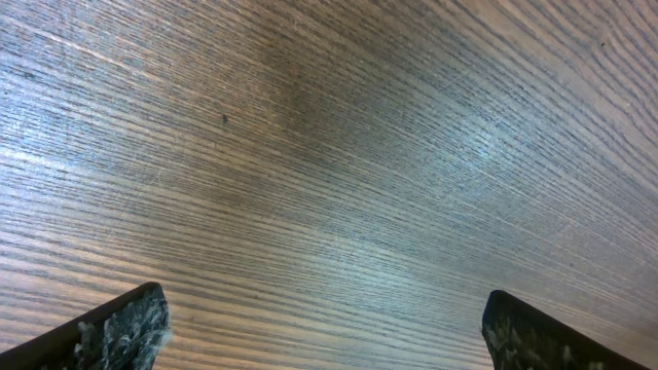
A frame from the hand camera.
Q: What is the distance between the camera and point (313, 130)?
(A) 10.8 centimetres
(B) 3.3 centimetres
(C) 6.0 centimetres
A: A
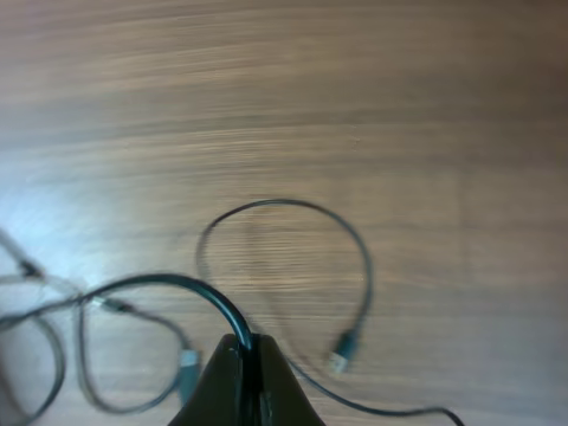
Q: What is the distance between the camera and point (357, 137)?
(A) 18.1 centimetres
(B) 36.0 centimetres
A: B
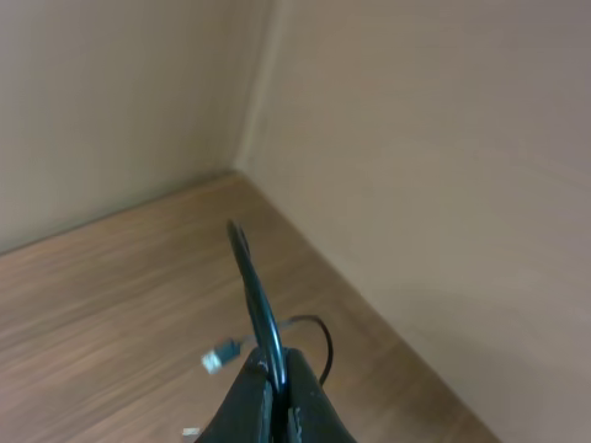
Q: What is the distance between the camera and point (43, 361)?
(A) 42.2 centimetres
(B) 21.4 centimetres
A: A
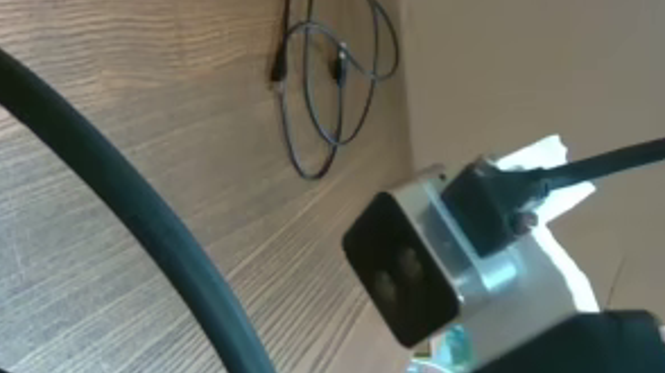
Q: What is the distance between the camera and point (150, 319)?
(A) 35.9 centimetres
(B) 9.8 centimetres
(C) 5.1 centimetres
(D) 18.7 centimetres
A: A
